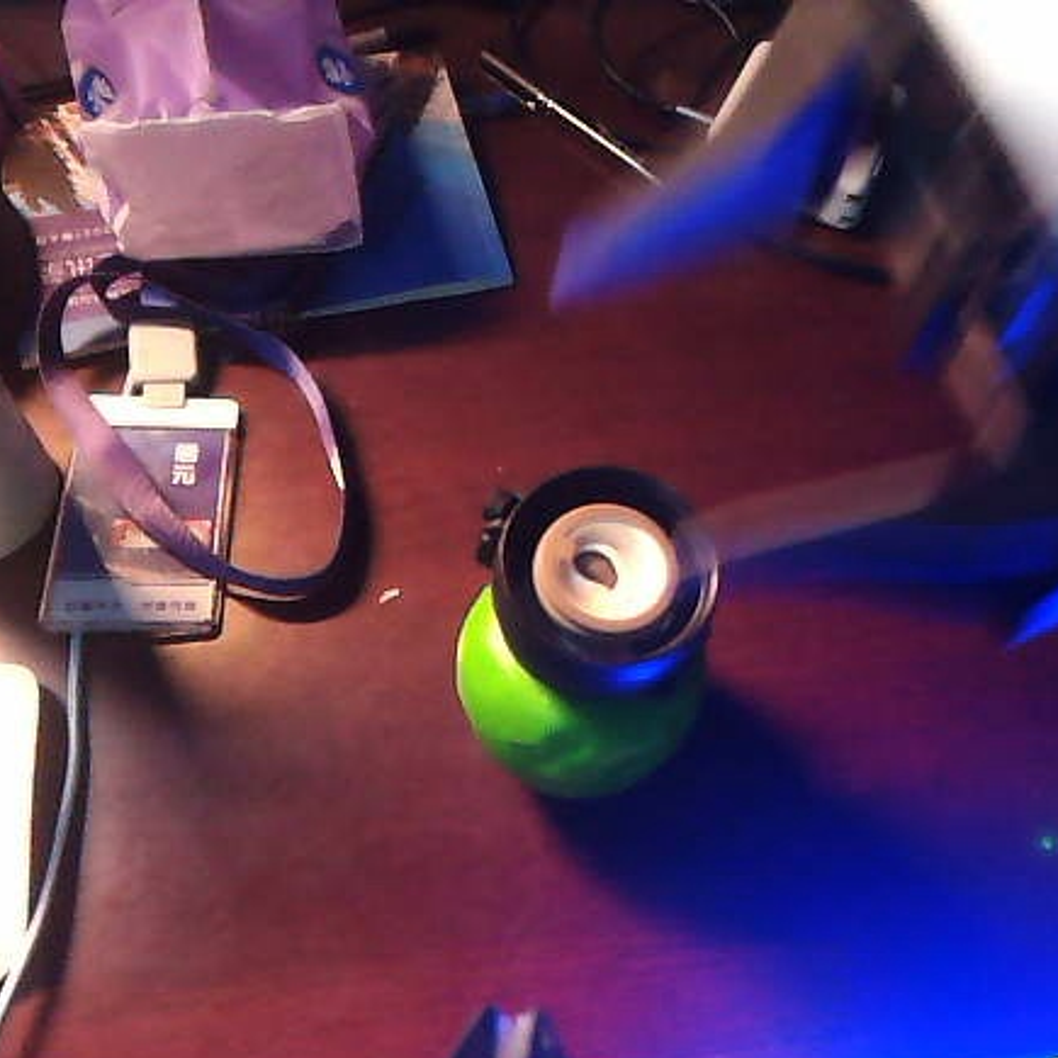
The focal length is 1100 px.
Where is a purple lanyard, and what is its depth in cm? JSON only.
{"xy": [120, 280], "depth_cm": 46.7}
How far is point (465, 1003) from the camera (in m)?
0.35
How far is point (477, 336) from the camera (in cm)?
48.7
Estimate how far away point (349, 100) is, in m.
0.48
